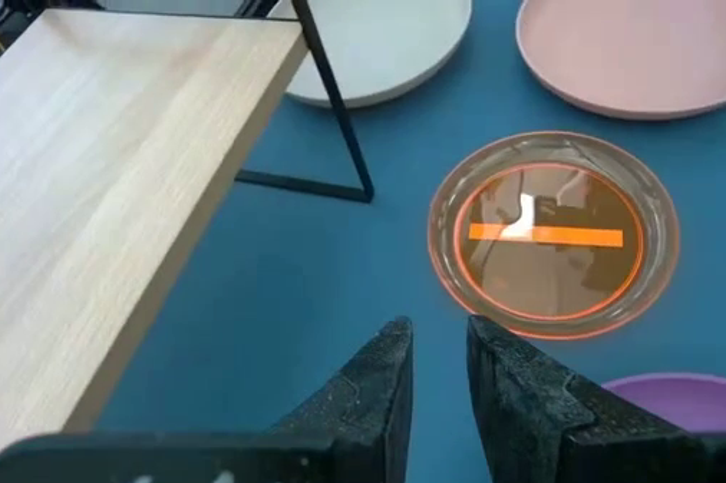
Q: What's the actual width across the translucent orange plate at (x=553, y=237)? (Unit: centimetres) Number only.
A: 16.1
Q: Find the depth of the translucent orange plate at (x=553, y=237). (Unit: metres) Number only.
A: 0.311
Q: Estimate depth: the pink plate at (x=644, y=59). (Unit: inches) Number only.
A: 14.3
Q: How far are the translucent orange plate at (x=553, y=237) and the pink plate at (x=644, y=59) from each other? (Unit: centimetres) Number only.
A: 17.7
